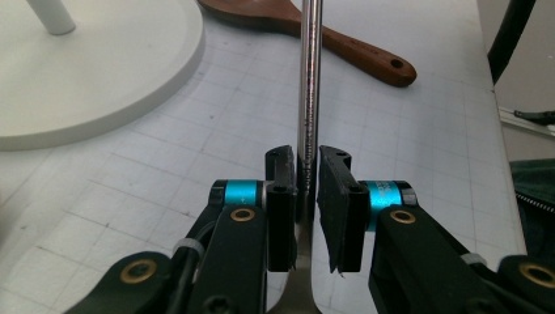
> Which has the lower depth value, pixel x=389, y=285 or pixel x=412, y=49?
pixel x=389, y=285
> distance from camera to pixel x=266, y=21?
23.8 centimeters
> What distance separates pixel x=471, y=114 from the camera?
21.2 centimeters
> distance pixel x=83, y=76 and pixel x=272, y=191
18.1 centimeters
> i need the depth for pixel x=272, y=191
7.7 centimeters
> please estimate depth for pixel x=83, y=76
18.9 centimeters
